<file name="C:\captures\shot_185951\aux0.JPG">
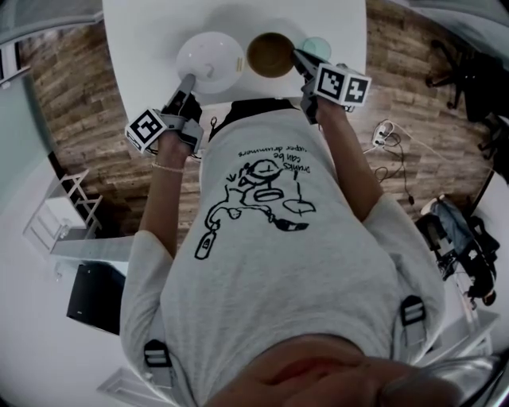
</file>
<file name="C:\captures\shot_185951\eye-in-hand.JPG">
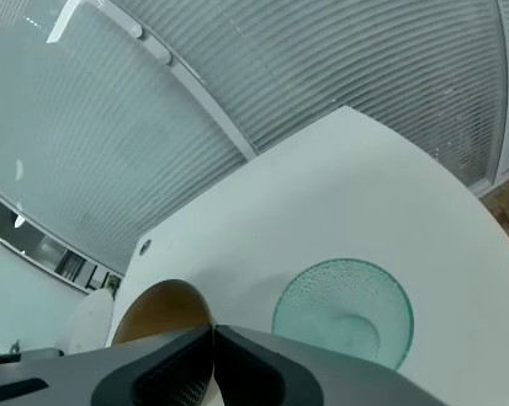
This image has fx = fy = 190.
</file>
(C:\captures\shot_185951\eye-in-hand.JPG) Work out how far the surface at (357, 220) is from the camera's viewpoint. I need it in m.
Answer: around 0.228m
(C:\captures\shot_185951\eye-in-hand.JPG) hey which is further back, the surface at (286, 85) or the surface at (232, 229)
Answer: the surface at (286, 85)
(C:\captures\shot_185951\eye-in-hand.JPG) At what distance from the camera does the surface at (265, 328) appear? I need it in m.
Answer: around 0.191m
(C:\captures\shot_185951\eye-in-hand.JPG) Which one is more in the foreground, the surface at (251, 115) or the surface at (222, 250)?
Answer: the surface at (222, 250)
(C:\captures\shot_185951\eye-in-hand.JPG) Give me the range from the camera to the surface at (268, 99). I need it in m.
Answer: around 0.484m
